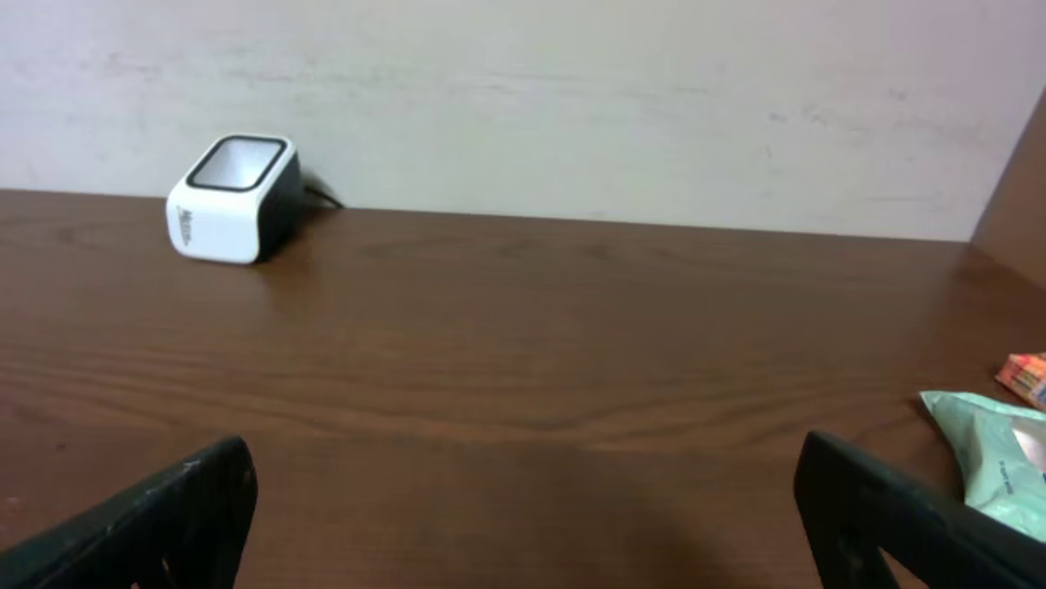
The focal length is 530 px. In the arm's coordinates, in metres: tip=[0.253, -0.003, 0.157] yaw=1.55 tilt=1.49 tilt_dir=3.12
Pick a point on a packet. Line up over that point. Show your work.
Packet: at (989, 458)
Spot straight below the gripper: below the picture
Error right in the picture ≈ 0.267 m
Error up in the picture ≈ 0.149 m
Picture right, in the arm's axes = (cos(yaw), sin(yaw)) = (cos(1.55), sin(1.55)) = (0.021, 1.000)
Picture up, in the arm's axes = (-sin(yaw), cos(yaw)) = (-1.000, 0.021)
Move = error right × picture right + error up × picture up = 0.267 × (0.021, 1.000) + 0.149 × (-1.000, 0.021) = (-0.143, 0.270) m
Goal = tip + move = (0.253, -0.003) + (-0.143, 0.270) = (0.110, 0.267) m
Length of the move = √((-0.143)² + 0.270²) = 0.306 m
Lined up to begin with (within 0.02 m)? 0.306 ≥ 0.02, so no
